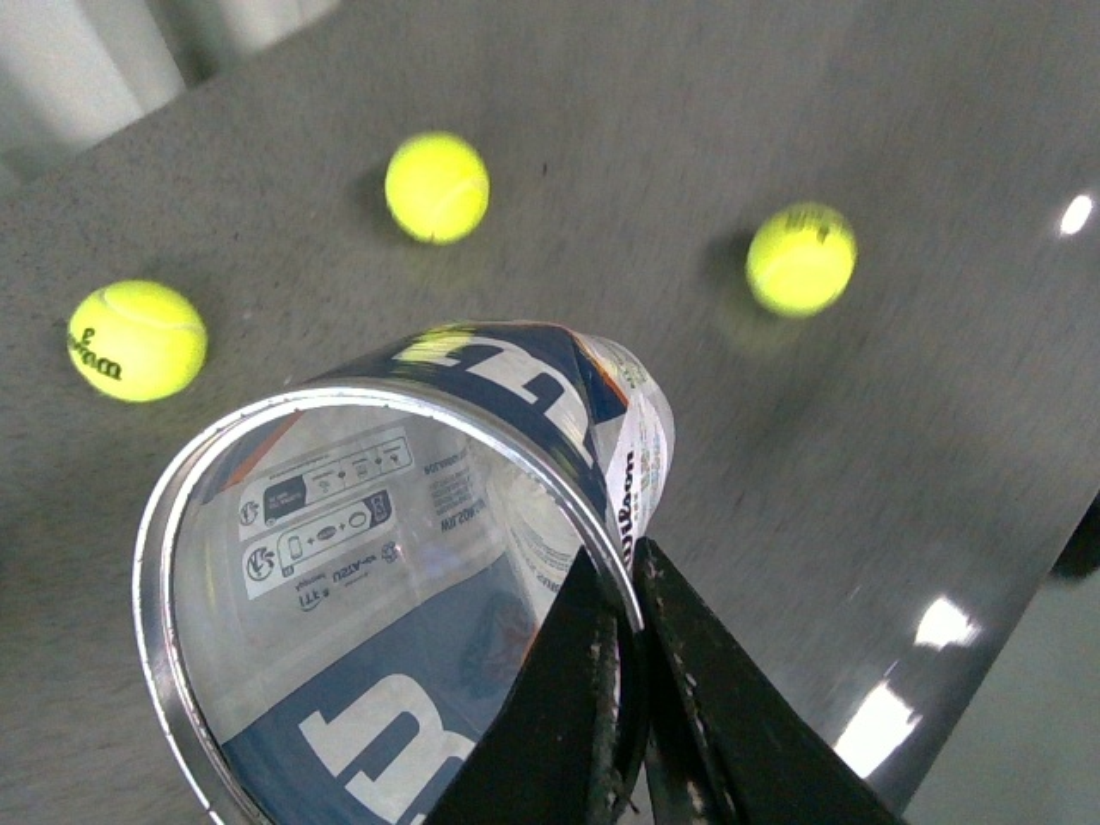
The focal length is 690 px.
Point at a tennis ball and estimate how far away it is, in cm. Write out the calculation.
Pixel: (134, 330)
Edges: (137, 281), (137, 401)
Span in pixels = 401 - 281 = 120 px
Actual span ≈ 6.7 cm
Distance from the camera = focal length × actual span / span in pixels = 690 × 6.7 / 120 = 38.5 cm
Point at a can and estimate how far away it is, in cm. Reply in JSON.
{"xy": [361, 545], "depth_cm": 13.8}
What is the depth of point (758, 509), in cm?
43.0
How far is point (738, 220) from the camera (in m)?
0.52
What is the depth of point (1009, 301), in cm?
51.8
